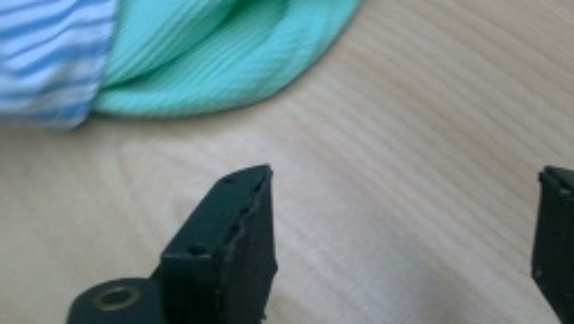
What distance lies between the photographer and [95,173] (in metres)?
0.153

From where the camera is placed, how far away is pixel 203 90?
6.21 inches

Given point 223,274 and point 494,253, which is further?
point 494,253

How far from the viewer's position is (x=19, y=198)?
15.0 cm

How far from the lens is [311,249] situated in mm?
140

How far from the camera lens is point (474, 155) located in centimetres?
15.1

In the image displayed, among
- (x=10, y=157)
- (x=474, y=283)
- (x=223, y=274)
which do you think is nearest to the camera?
(x=223, y=274)

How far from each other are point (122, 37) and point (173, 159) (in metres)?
0.042

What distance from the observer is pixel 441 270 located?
0.135 m

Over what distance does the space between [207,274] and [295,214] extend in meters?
0.076

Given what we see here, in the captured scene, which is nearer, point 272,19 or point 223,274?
point 223,274

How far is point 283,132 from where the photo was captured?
157 mm

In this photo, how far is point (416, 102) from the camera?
16.0cm

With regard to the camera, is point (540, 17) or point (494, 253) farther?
point (540, 17)

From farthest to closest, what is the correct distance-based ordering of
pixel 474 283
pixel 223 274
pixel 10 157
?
1. pixel 10 157
2. pixel 474 283
3. pixel 223 274

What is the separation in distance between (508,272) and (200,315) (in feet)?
0.321

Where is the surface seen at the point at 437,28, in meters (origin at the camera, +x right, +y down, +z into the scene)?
(0.054, -0.048, 0.173)

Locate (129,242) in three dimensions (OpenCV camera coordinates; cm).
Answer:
(-4.2, 2.2, 14.3)

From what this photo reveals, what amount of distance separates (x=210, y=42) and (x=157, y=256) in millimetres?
70

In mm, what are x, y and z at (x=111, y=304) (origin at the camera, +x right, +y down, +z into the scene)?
(-23, 19, 69)

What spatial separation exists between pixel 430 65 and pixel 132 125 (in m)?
0.098

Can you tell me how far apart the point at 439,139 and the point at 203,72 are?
7.7 cm

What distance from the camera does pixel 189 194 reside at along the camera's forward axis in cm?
14.9
